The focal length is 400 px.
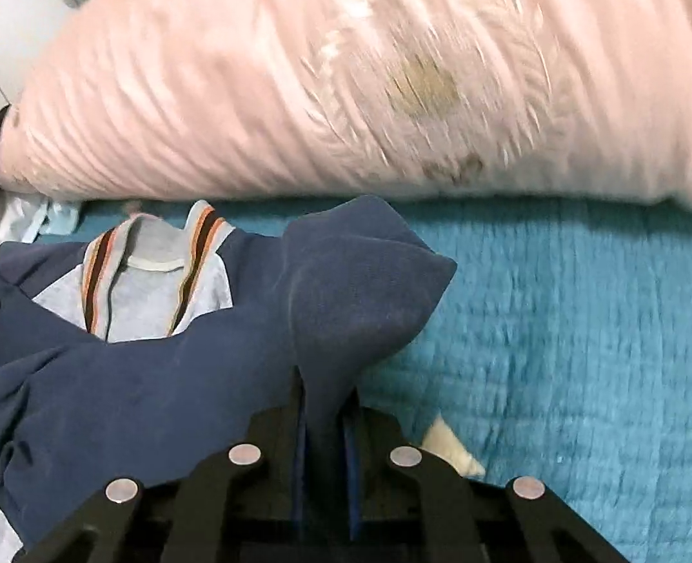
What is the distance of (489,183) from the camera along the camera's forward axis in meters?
0.185

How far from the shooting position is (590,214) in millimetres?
206

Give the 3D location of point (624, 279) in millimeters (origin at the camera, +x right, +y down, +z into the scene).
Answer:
(154, -1, 179)

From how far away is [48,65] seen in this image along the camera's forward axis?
0.272 m

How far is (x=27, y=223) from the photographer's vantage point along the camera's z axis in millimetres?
421

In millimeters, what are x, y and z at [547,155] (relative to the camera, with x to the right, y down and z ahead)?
(84, -51, 143)

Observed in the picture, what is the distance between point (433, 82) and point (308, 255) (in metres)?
0.085

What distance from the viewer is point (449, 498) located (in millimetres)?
66

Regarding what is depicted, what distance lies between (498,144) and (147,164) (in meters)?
0.224

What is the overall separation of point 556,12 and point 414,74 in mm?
63

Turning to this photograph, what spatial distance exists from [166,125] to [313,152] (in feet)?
0.325

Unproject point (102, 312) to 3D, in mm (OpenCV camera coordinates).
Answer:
(-176, 23, 249)

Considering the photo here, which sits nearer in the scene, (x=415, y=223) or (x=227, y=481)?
(x=227, y=481)

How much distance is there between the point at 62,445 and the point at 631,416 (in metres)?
0.292

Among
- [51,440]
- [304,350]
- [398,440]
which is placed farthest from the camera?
[51,440]

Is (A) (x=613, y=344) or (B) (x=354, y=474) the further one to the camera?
(A) (x=613, y=344)

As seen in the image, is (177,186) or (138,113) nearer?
(138,113)

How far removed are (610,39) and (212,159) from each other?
218 mm

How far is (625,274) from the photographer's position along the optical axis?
0.180 meters

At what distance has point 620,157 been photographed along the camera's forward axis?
0.125 meters

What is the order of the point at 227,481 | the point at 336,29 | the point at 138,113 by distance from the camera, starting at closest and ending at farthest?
1. the point at 227,481
2. the point at 336,29
3. the point at 138,113

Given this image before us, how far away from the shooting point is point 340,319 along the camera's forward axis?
0.361 ft

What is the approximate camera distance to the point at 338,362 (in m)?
0.108
